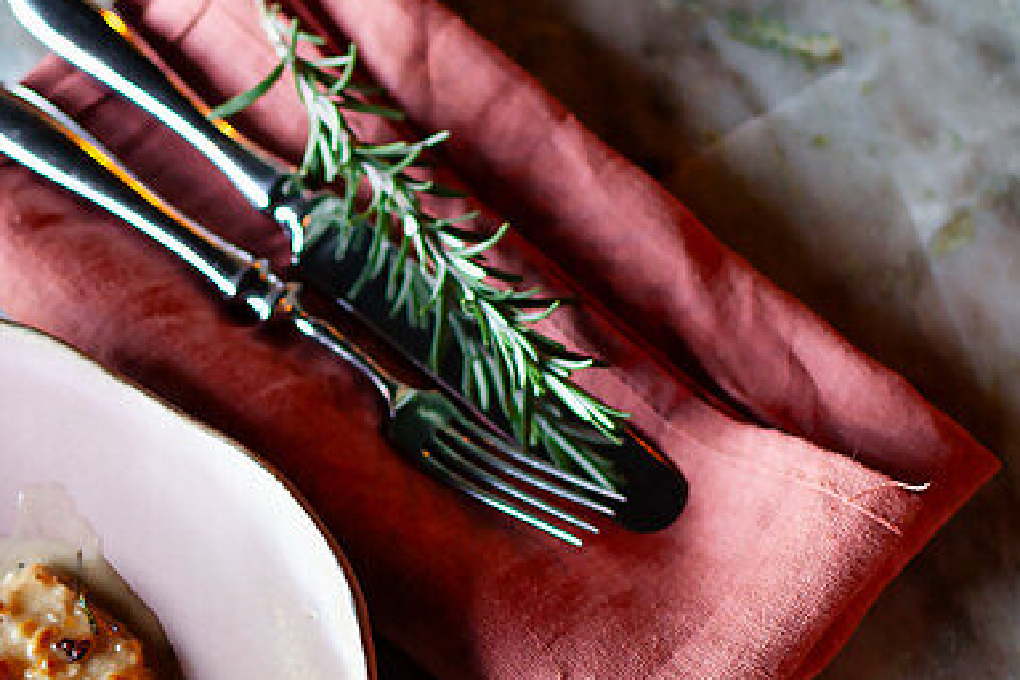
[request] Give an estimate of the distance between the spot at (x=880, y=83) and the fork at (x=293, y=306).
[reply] 17.0cm
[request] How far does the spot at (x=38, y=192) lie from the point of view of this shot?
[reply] 70.7cm
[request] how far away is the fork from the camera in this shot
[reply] 69.3cm
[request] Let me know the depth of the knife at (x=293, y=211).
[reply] 70.1cm
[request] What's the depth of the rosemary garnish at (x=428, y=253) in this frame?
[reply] 68.3cm
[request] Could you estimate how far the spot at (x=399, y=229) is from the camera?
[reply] 69.4cm
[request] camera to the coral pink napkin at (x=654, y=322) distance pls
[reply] 70.0cm
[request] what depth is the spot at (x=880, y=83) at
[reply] 73.3cm
